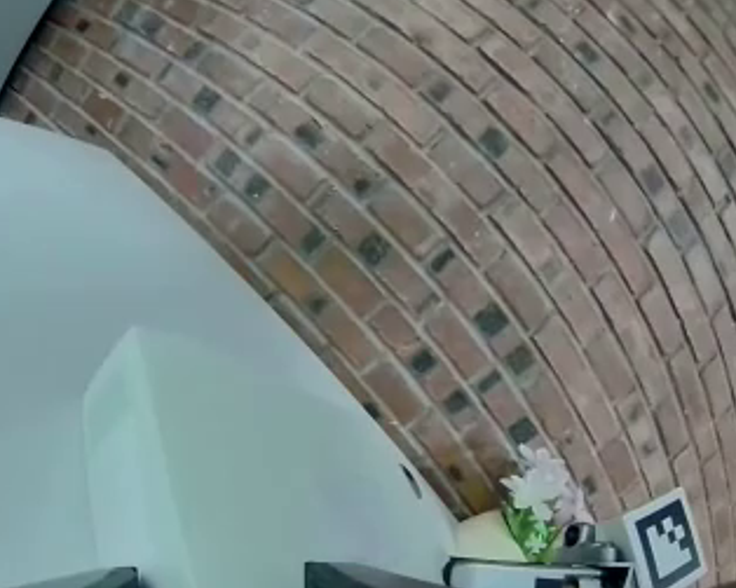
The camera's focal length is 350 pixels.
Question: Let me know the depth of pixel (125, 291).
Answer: 256 mm

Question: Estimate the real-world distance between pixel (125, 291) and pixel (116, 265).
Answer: 38 mm

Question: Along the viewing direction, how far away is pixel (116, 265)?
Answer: 273 mm

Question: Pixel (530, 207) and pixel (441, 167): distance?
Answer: 138 mm

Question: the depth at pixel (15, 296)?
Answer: 148 mm

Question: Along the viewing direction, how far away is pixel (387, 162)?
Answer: 545 mm

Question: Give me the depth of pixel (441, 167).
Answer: 546 mm

